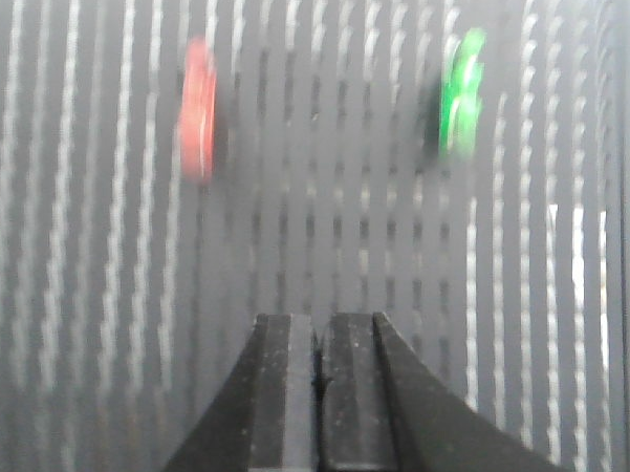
d(the surface at 190,262, the surface at 13,394): 13 centimeters
the surface at 190,262 depth estimate: 31 centimeters
real distance the surface at 244,290 to the surface at 379,363: 22 centimeters
farther one between the surface at 345,424 and the surface at 174,91: The surface at 174,91
camera depth of the surface at 466,116: 29 centimeters
the surface at 379,363 camera distance: 10 centimeters
the surface at 244,290 observed depth: 31 centimeters
